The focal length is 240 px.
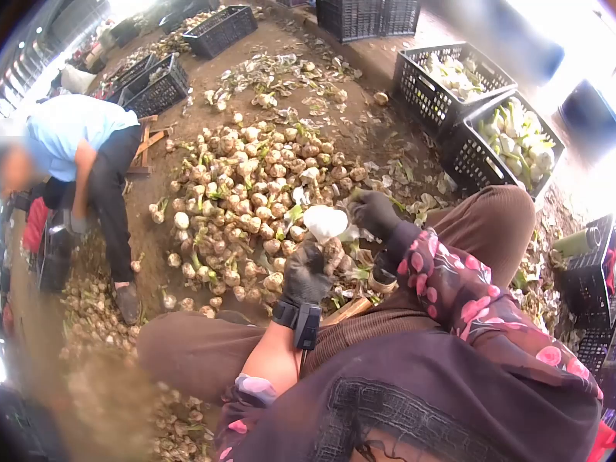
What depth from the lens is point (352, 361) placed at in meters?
0.223

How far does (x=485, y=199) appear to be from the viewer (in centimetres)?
34.9

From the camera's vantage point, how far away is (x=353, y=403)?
0.177 metres

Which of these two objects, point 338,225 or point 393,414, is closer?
point 393,414

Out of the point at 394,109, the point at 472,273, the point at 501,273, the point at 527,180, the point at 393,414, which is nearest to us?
the point at 393,414

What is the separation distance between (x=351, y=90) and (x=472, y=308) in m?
1.003

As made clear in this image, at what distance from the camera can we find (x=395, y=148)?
811mm

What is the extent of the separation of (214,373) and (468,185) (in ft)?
2.721

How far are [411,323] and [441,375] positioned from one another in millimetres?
170

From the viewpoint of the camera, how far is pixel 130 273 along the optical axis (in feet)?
2.777

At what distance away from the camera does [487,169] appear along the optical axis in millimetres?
502

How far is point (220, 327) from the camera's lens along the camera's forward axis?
14.53 inches

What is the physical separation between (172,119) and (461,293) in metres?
1.541

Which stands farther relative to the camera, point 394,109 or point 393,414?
point 394,109

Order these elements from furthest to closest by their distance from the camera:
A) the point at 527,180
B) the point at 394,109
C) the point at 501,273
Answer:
1. the point at 394,109
2. the point at 527,180
3. the point at 501,273

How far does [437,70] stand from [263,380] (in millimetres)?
1005

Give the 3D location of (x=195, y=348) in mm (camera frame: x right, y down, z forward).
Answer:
(-185, 188, 321)

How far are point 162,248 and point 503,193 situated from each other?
112.4 cm

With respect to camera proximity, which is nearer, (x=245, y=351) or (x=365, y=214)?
(x=245, y=351)

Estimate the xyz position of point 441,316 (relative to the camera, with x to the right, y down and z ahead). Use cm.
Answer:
(20.5, 13.1, 30.6)

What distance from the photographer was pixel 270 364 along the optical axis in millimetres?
314

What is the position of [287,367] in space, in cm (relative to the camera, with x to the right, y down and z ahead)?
(-3.3, 20.4, 31.4)

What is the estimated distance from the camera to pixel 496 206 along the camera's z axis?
32.6 centimetres
